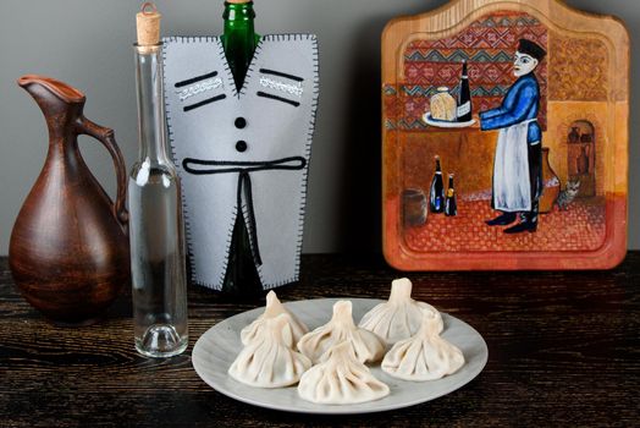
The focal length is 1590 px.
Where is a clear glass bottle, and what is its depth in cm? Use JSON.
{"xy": [155, 221], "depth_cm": 153.7}
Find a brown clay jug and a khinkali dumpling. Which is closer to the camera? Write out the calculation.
Brown clay jug: at (70, 217), depth ≈ 158.2 cm
Khinkali dumpling: at (341, 379), depth ≈ 140.1 cm
Comparison: 140.1 < 158.2
Closer: khinkali dumpling
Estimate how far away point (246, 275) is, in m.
1.71
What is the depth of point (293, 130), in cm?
170.0
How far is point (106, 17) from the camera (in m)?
1.80
